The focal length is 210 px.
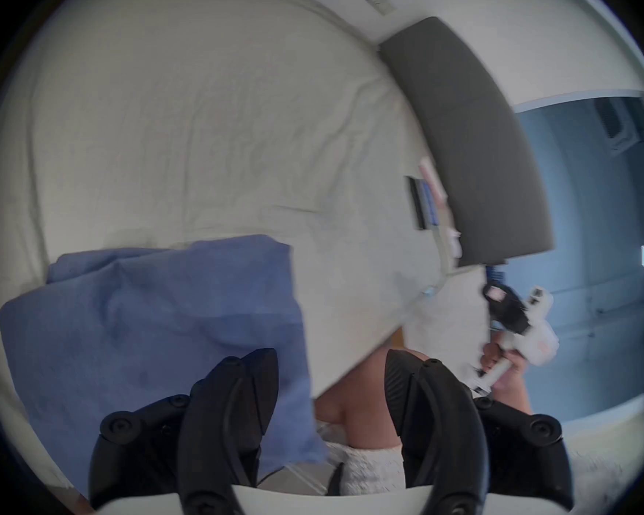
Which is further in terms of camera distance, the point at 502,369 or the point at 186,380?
the point at 502,369

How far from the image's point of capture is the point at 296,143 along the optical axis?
246 millimetres

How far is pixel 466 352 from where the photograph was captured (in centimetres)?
88.6

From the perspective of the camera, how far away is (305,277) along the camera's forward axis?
0.224 meters

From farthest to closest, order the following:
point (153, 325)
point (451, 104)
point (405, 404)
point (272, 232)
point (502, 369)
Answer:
point (451, 104)
point (502, 369)
point (272, 232)
point (153, 325)
point (405, 404)

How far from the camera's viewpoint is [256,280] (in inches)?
7.03

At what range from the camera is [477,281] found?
84.3 centimetres

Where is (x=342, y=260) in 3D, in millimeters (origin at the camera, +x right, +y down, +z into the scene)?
(27, 4, 273)

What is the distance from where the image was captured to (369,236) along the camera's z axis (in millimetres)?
328

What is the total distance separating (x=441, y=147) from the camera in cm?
77.2

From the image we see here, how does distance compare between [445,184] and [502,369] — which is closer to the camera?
[502,369]

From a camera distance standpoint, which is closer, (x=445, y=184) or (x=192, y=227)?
(x=192, y=227)

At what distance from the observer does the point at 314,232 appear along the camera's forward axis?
0.802 ft

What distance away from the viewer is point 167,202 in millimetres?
135

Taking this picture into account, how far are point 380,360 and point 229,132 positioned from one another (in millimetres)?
352

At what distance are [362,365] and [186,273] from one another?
9.97 inches

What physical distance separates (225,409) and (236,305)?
0.122 metres

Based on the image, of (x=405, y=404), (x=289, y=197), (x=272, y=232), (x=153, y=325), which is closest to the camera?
(x=405, y=404)

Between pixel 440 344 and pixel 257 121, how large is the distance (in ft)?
4.138

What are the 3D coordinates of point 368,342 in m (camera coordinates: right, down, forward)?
(0.068, 0.125, 0.285)

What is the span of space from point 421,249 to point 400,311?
0.706 feet

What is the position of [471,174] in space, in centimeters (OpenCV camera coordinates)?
(64.3, -36.7, 70.5)

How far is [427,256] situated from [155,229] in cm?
57.4
